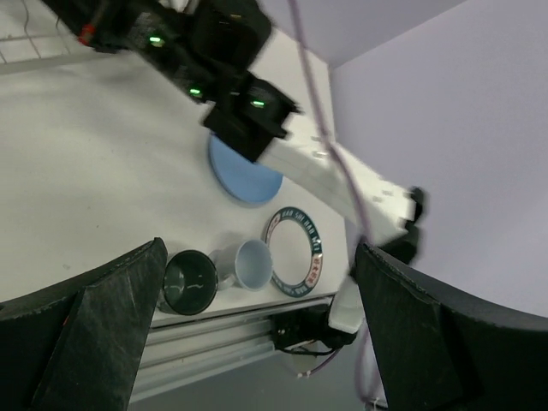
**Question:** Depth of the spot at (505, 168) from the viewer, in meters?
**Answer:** The camera is 0.754 m from the spot at (505, 168).

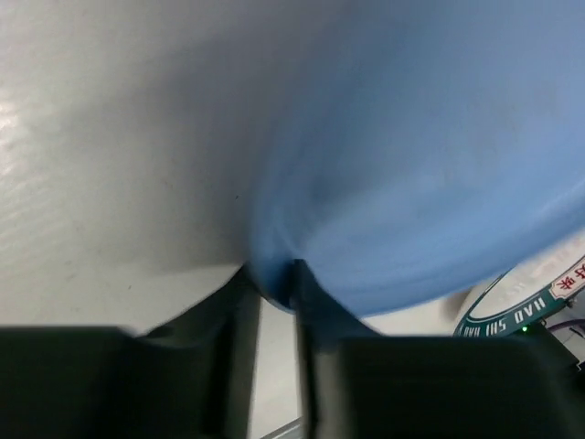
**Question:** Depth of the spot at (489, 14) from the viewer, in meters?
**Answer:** The camera is 0.108 m from the spot at (489, 14).

